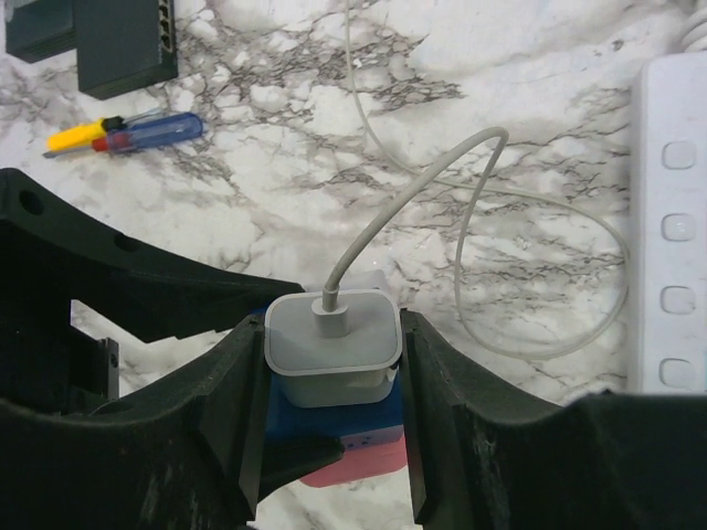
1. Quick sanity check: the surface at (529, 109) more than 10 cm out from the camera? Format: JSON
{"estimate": true}
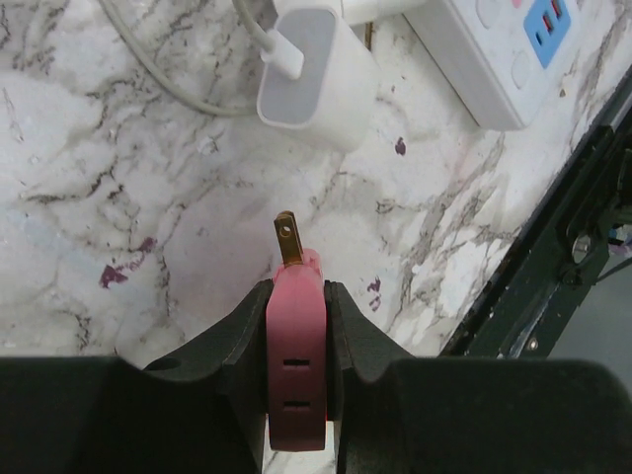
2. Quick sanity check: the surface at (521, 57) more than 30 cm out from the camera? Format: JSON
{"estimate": false}
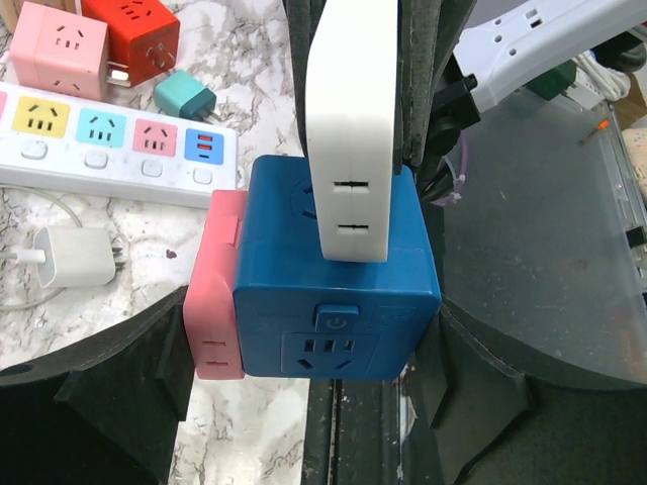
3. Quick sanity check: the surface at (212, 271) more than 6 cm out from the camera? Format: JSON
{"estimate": true}
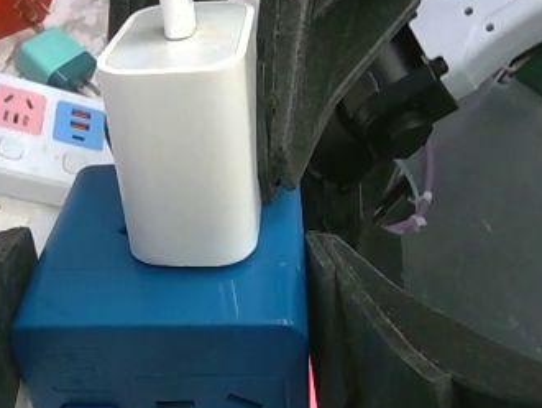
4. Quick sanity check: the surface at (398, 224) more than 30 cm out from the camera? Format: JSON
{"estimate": true}
